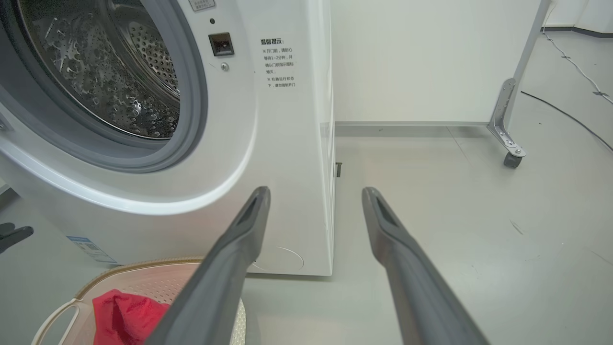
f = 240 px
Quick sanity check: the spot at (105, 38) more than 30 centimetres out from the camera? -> yes
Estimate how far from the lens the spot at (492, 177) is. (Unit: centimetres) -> Roughly 71.6 centimetres from the viewpoint.
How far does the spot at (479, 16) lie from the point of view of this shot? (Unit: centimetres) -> Roughly 61.1 centimetres.
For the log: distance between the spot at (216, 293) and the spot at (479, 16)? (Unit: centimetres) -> Looks like 88.9 centimetres.
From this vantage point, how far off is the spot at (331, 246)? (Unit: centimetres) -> The depth is 45.0 centimetres.
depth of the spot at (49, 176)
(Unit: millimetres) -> Depth: 380 millimetres.
